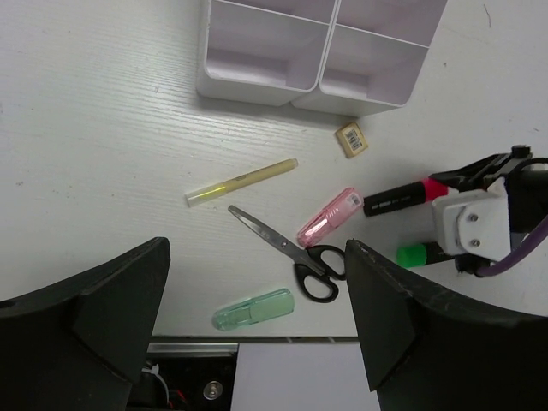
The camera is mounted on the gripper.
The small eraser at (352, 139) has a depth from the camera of 36.3cm.
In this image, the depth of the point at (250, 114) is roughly 34.0cm.
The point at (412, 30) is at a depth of 31.5cm.
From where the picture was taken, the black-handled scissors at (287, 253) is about 36.3cm away.
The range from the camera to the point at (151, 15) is 30.5cm.
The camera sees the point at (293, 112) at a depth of 35.4cm.
